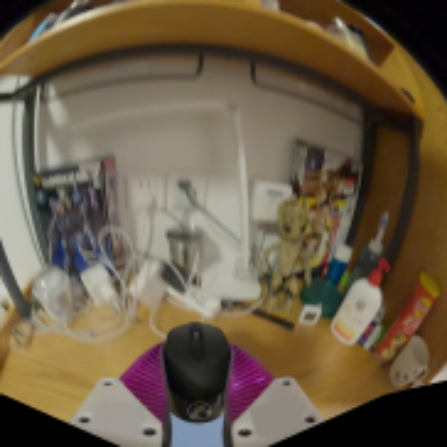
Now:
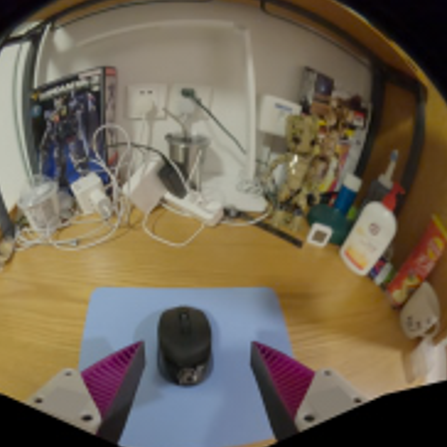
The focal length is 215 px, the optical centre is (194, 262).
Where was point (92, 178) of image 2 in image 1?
[100, 271]
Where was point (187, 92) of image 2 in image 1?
[184, 184]
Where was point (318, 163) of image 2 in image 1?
[309, 241]
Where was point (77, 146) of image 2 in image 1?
[84, 238]
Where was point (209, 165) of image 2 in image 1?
[208, 252]
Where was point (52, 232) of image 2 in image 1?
[67, 320]
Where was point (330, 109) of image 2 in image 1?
[320, 185]
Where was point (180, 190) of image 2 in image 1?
[181, 287]
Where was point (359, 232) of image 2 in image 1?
[347, 309]
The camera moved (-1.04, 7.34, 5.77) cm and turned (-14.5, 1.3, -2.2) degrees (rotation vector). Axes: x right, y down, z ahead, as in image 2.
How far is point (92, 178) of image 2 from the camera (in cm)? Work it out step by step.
In image 1: (100, 271)
Lens distortion: too large to triangulate
Depth by eye ≈ 38.9 cm
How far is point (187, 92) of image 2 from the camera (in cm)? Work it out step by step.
In image 1: (184, 184)
Lens distortion: too large to triangulate
Depth by eye ≈ 34.3 cm
